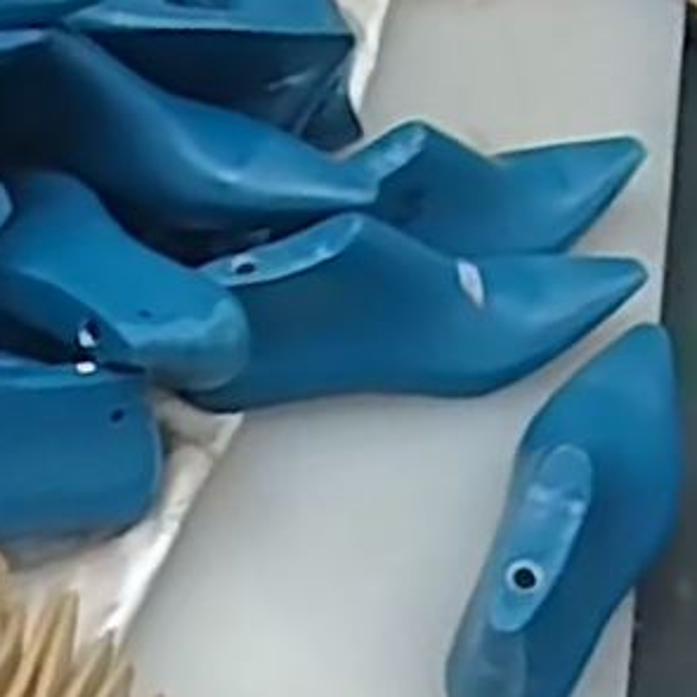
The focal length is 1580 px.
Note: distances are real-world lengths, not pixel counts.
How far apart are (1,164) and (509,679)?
16.05 inches

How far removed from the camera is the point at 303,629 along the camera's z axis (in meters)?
0.742

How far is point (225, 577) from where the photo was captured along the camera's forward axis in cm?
75.3

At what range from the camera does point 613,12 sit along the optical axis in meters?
1.300

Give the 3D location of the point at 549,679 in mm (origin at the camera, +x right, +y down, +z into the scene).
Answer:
(89, 146, 699)

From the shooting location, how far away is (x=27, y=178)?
87.7cm

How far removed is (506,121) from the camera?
1.173 metres

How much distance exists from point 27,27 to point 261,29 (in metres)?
0.163

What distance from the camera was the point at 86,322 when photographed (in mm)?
769

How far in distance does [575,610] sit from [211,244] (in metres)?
0.311

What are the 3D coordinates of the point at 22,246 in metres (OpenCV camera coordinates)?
(-0.167, -0.052, 0.817)

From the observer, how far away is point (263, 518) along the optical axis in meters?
0.779

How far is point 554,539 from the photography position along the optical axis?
70.3 centimetres

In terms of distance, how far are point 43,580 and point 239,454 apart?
119 mm

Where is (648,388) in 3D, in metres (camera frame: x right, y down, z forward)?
(0.162, 0.022, 0.851)

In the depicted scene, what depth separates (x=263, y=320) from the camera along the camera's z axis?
2.646 feet

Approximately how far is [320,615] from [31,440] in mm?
158

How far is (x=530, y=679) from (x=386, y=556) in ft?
0.369
